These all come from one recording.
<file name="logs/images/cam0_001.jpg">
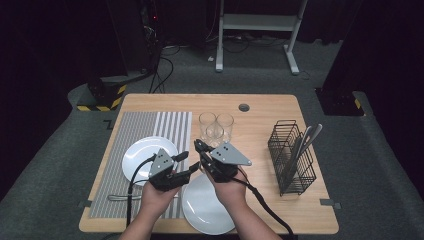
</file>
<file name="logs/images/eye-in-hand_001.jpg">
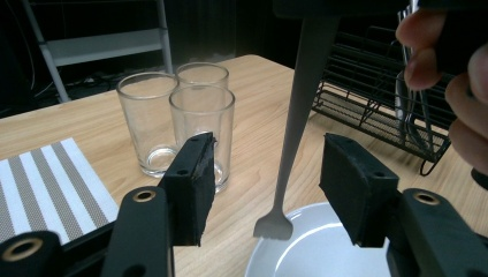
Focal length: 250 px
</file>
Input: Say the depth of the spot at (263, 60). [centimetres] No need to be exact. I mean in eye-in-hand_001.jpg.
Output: ~65 centimetres
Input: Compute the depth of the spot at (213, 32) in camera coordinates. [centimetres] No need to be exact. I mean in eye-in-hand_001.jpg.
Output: ~233 centimetres
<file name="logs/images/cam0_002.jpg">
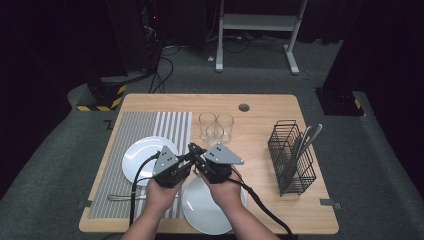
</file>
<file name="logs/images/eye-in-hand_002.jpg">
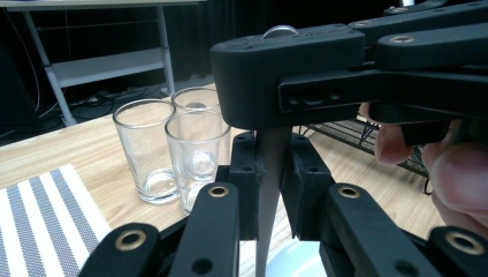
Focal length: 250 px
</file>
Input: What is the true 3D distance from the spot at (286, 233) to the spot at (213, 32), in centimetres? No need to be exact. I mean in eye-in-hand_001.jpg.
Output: ~244 centimetres
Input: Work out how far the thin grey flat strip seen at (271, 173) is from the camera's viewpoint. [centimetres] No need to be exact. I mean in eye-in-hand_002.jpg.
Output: ~12 centimetres
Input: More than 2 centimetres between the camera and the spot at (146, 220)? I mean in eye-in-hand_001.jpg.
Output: Yes
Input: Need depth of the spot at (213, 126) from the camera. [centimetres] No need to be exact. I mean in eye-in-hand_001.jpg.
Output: ~23 centimetres
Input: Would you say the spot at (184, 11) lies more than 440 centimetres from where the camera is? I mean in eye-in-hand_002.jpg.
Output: No
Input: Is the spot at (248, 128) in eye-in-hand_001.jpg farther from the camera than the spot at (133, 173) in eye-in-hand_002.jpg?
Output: Yes
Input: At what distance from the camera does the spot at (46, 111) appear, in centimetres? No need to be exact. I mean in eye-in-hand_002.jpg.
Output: ~164 centimetres
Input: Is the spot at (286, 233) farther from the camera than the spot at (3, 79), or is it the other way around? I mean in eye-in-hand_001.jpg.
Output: The spot at (3, 79)
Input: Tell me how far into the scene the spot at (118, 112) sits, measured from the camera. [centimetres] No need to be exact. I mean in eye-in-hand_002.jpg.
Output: ~26 centimetres
